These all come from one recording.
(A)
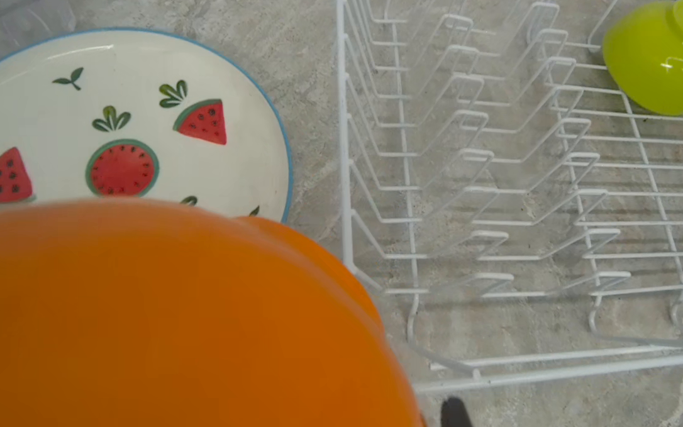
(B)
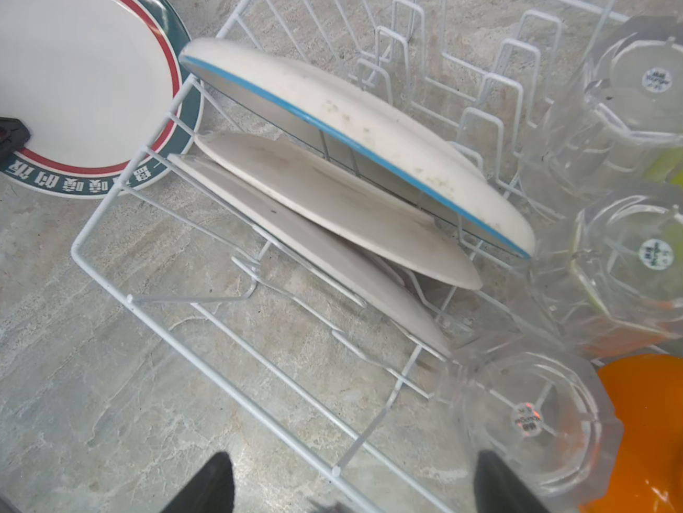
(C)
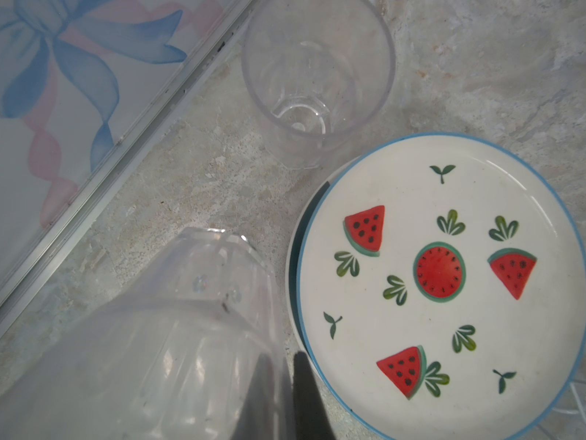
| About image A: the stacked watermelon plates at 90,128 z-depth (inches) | 11.8 |
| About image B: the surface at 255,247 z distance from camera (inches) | 12.8 |
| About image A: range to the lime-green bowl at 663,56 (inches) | 12.9 |
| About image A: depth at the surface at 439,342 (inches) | 11.9 |
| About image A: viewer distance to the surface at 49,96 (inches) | 11.9 |
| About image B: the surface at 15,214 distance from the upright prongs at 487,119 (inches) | 19.5 |
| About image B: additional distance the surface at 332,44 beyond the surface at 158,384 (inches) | 2.1 |
